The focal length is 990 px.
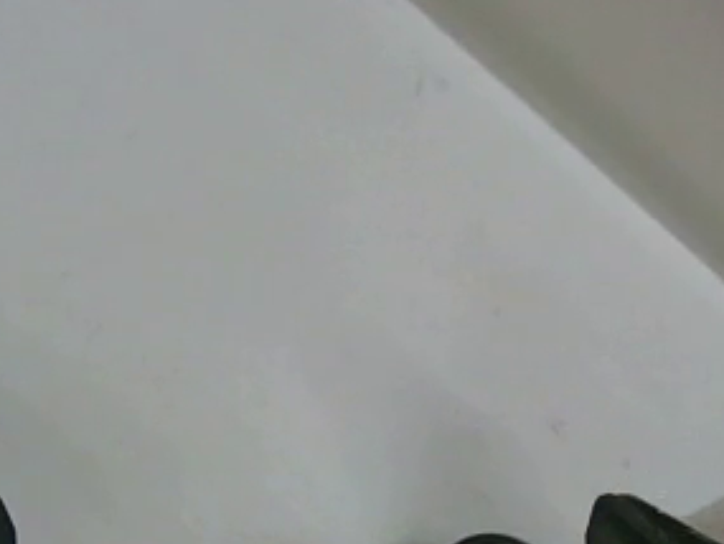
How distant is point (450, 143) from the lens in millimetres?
515

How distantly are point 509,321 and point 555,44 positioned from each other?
214mm

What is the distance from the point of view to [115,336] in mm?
326

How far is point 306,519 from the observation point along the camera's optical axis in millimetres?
329

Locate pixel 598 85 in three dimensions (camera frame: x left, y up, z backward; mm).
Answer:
(-139, 108, -607)

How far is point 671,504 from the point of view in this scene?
1.495ft

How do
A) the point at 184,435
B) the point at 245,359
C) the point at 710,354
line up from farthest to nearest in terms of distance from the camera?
the point at 710,354 → the point at 245,359 → the point at 184,435

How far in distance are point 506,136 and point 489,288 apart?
121 millimetres

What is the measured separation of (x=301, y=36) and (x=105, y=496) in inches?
10.63

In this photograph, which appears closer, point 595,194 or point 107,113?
point 107,113

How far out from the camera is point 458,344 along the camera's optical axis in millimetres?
428

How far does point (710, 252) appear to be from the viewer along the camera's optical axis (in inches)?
25.18

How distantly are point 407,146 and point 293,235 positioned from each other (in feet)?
0.353

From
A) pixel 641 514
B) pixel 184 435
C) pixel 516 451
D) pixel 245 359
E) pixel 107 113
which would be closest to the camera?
pixel 641 514

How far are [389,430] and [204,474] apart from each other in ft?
0.281

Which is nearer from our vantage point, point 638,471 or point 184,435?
point 184,435

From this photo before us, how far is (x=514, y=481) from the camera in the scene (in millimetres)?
400

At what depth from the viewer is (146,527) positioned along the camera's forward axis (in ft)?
0.958

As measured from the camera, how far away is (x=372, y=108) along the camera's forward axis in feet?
1.612

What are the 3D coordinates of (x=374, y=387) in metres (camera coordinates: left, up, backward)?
(-0.005, -0.045, -0.383)

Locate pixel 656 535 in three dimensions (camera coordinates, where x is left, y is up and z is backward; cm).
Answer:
(-3.6, -3.2, -12.0)

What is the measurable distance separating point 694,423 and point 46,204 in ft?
1.106

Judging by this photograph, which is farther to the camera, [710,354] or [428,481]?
[710,354]
